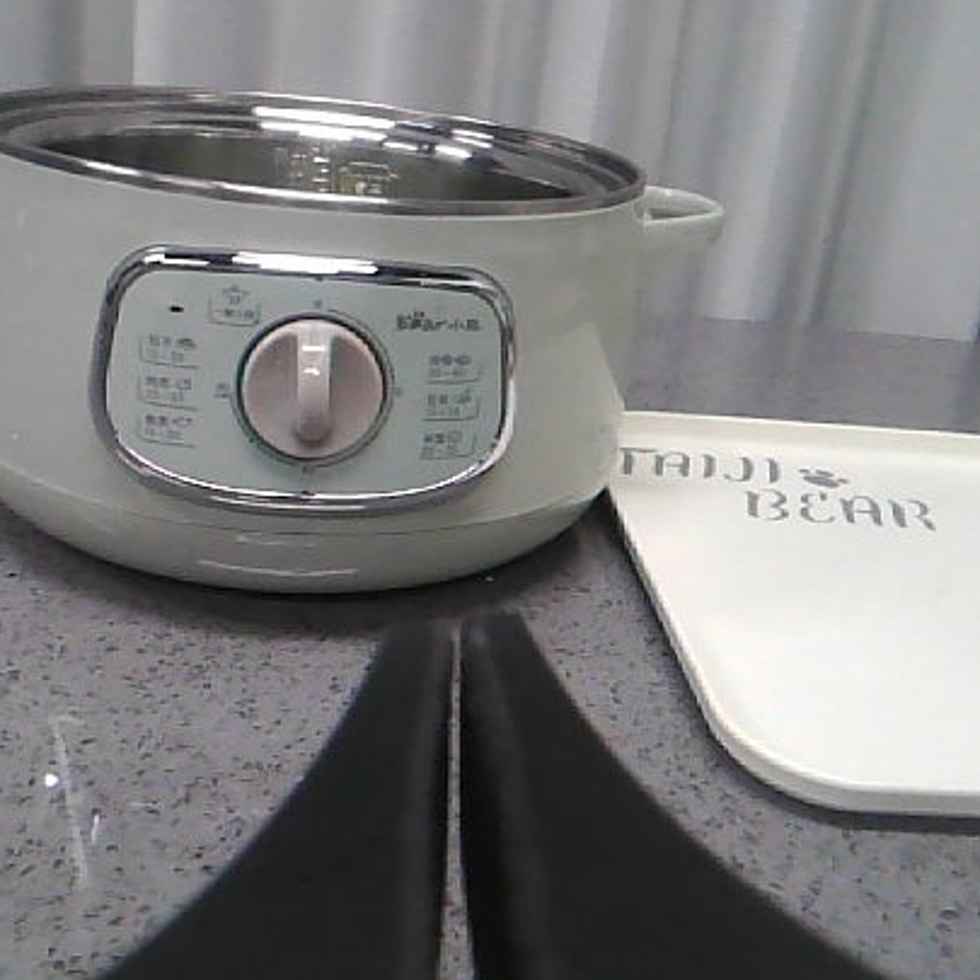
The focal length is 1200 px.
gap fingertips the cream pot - 20.2 cm
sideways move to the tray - Right by 16.0 cm
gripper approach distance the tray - 23.9 cm
